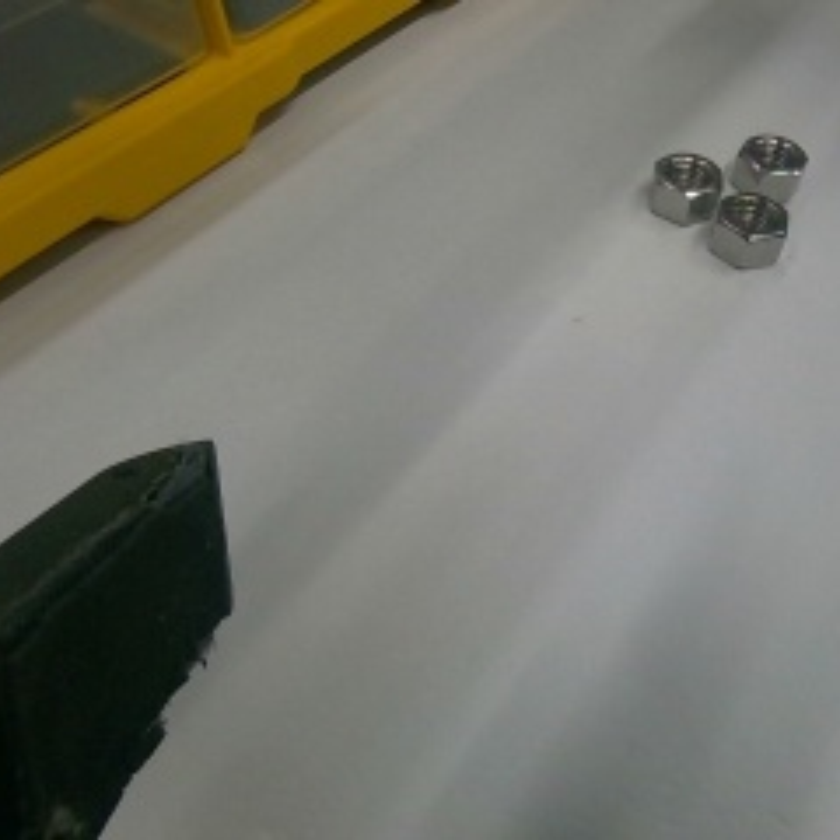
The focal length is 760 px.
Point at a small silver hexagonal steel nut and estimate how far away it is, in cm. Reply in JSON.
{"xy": [687, 173], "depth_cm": 23.9}
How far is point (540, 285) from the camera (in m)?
0.225
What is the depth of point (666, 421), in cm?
19.8
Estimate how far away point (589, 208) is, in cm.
24.6
